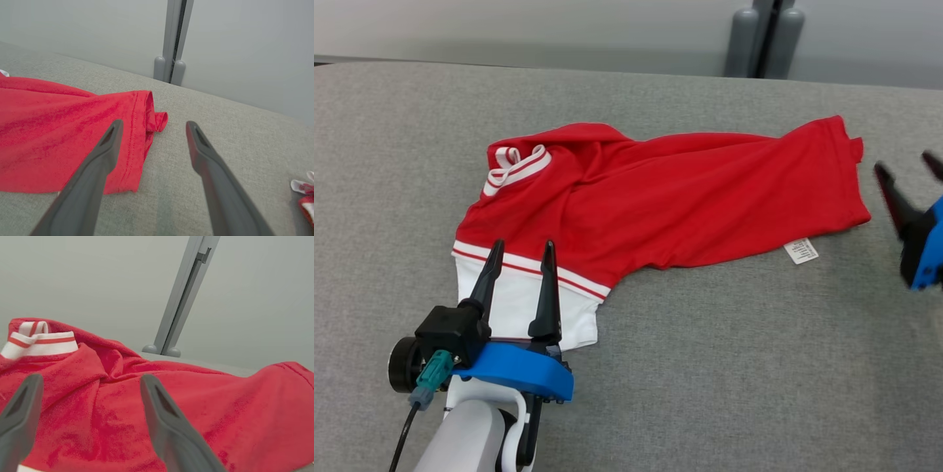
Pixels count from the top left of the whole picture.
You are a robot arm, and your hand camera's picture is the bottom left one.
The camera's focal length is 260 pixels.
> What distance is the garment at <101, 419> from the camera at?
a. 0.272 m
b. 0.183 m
b. 0.183 m
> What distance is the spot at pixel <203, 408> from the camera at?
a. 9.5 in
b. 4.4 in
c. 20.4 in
a. 9.5 in
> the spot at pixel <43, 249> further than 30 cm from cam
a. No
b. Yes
b. Yes
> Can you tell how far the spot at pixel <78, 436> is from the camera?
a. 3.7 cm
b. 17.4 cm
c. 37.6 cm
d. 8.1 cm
b. 17.4 cm
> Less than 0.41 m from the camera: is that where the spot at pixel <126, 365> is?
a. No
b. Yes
b. Yes
